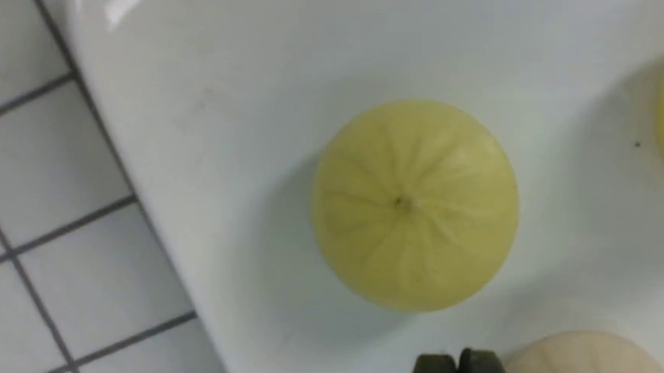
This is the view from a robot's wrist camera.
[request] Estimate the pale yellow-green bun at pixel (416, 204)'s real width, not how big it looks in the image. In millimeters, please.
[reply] Probably around 54 mm.
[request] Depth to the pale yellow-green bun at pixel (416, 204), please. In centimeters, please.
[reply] It's 16.3 cm away.
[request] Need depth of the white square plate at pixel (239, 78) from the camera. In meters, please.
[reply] Approximately 0.200 m.
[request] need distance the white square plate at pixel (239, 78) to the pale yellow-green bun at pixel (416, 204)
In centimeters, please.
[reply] About 7.3 cm apart.
